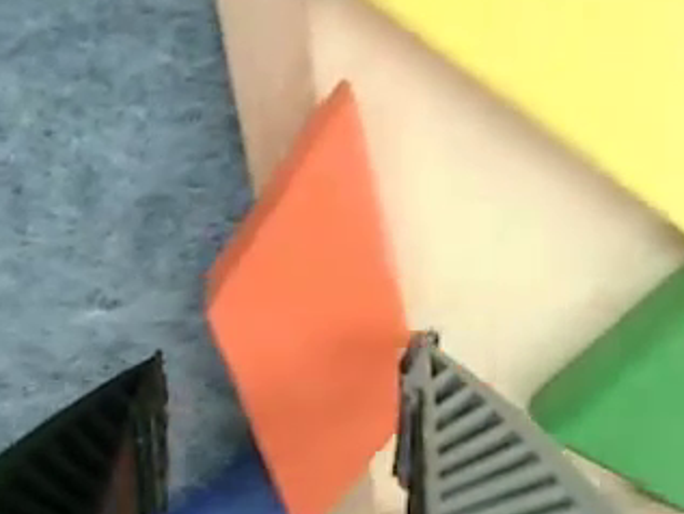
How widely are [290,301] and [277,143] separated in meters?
0.020

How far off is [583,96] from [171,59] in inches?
2.02

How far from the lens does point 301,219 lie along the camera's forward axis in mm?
120

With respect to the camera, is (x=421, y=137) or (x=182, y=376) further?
(x=182, y=376)

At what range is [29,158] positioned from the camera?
5.15 inches

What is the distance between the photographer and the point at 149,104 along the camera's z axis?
0.420 ft

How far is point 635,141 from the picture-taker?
12.7cm

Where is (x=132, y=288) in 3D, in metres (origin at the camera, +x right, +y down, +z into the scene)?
(-0.032, 0.005, 0.145)

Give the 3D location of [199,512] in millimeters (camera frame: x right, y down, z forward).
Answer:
(-24, 43, 163)

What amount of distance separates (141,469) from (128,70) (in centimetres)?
5.1

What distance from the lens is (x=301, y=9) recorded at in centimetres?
11.5

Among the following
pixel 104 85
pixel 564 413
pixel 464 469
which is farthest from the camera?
pixel 564 413

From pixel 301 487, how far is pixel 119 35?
0.228ft

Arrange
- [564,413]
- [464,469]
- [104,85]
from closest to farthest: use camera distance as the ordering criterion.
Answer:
[464,469], [104,85], [564,413]

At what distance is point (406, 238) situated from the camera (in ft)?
0.461

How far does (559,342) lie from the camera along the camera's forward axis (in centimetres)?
15.5

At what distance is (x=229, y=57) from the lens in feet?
0.385

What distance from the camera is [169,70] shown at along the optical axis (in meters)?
0.125

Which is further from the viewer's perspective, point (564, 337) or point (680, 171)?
point (564, 337)

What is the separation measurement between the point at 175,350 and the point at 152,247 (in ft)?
0.066

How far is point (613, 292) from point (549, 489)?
0.055 meters

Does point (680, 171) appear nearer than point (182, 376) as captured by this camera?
Yes

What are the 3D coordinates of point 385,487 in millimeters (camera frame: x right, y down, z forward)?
(7, 39, 168)
